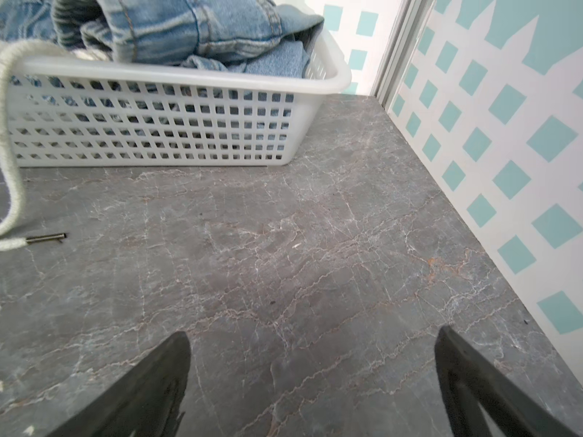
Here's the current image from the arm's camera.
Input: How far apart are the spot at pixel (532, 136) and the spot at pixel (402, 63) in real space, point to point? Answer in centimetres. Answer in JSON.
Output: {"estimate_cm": 25.8}
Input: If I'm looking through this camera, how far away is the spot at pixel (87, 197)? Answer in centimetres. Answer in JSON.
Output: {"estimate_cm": 22.8}
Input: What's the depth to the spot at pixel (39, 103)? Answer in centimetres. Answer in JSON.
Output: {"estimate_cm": 17.8}
